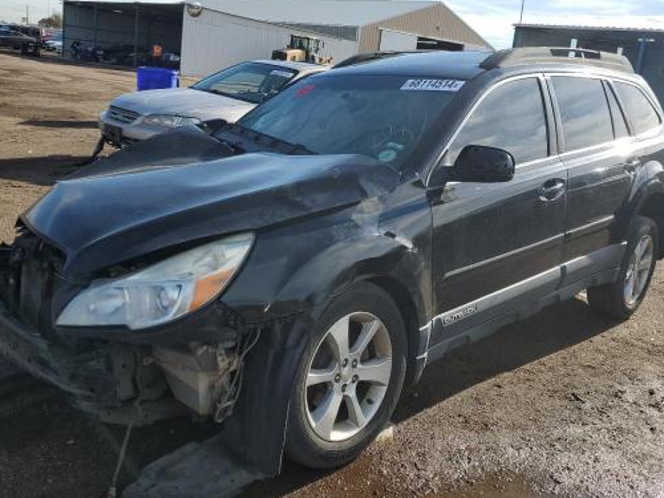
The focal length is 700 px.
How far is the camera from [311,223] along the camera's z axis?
2892 millimetres

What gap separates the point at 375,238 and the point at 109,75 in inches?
1317

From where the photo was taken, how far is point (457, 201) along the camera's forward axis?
3498 millimetres

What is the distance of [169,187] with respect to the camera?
120 inches

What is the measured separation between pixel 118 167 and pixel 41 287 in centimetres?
86

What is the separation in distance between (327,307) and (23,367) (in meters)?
1.24

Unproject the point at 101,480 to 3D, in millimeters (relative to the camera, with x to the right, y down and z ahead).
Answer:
(-968, 971, 2979)

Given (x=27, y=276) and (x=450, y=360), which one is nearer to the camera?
(x=27, y=276)

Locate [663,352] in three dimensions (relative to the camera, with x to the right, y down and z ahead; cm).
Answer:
(235, 73, 499)

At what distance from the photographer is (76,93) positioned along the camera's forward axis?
21206 millimetres

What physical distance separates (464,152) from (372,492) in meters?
1.63

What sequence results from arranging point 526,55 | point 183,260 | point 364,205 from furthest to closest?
point 526,55, point 364,205, point 183,260

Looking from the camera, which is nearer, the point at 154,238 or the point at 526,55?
the point at 154,238

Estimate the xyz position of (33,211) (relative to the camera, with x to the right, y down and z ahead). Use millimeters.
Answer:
(-1349, -169, 3188)

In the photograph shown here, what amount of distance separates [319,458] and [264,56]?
39.0m

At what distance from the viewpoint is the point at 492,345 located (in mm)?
4831

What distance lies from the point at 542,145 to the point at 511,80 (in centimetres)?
44

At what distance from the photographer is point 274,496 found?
302 cm

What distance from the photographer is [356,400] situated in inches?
126

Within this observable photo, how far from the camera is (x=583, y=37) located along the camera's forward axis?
28.7m

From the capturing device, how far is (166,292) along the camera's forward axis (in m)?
2.55

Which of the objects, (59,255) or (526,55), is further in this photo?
(526,55)

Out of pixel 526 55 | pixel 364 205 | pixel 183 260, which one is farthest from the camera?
pixel 526 55
